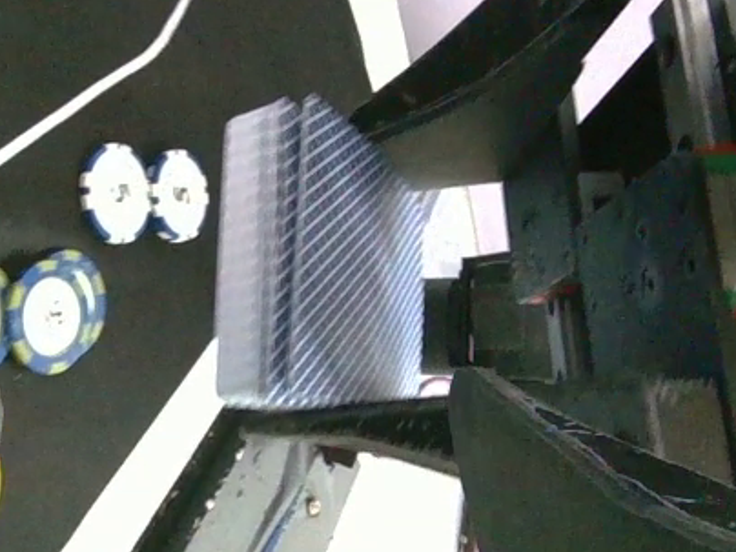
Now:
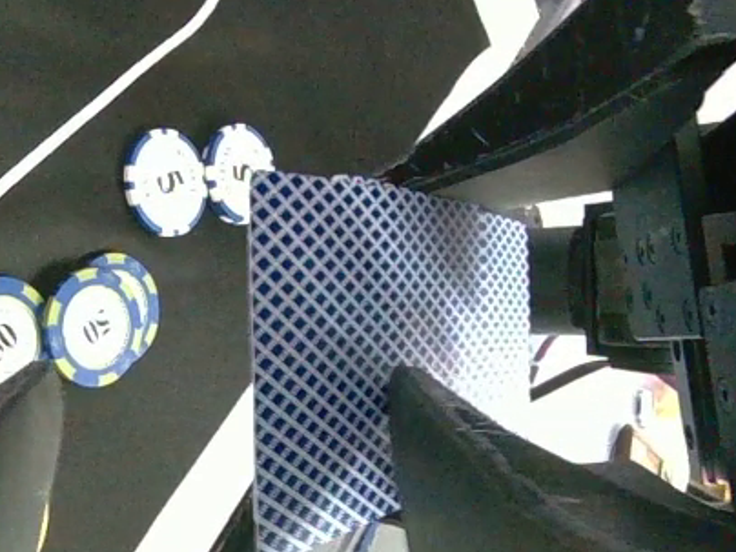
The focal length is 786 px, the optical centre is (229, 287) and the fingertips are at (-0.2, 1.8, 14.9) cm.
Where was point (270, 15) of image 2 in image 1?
[208, 60]
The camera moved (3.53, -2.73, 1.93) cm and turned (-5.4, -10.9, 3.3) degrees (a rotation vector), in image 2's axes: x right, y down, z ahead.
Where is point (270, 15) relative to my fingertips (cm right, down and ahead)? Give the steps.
Same point in image 1: (208, 60)
Lens distortion: small
With the camera's turn undone = (208, 60) rotated by (5.4, 10.9, -3.3) degrees = (345, -29)
Shift in x = 345 − 270 = 75 px
Pixels from centre = 345 − 229 = 116 px
Depth = (focal length × move right − pixels from centre × move ahead) ÷ shift = (786 × 3.53 − 116 × 1.93) ÷ 75 = (2774.58 − 223.88) ÷ 75 = 2550.7 ÷ 75 = 34.0 cm
Right of the camera = (x − centre x) × depth ÷ focal length = (270 − 229) × 34.0 ÷ 786 = 1.8 cm
Down from the camera = (y − centre y) × depth ÷ focal length = (15 − 287) × 34.0 ÷ 786 = -11.8 cm
From the fingertips = (right, down, depth) − fingertips = (1.8, -11.8, 34.0) − (-0.2, 1.8, 14.9) = (2.0, -13.6, 19.1) cm
If I closed now, would that point be between the fingertips? no
